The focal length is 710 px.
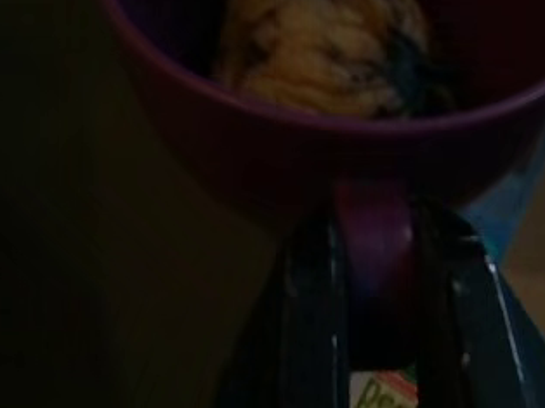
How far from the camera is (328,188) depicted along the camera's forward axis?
0.112m

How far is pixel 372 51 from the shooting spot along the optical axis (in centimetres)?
17.7

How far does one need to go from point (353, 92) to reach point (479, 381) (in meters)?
0.112

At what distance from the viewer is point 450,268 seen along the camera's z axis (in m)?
0.080

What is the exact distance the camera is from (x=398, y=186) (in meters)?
0.107

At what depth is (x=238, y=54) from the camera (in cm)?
18.2

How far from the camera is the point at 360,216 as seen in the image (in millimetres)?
99

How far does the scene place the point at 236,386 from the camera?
7.5cm

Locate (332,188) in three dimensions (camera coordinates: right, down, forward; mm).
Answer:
(9, -2, 108)

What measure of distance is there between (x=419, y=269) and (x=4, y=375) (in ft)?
2.852

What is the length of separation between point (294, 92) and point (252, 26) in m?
0.024

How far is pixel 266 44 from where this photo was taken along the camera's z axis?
17.8cm

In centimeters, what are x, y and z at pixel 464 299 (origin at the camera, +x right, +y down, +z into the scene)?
(2.1, 1.0, 7.6)

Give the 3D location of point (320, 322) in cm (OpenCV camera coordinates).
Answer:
(0.5, 1.3, 7.8)

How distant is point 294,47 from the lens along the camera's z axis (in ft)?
0.577
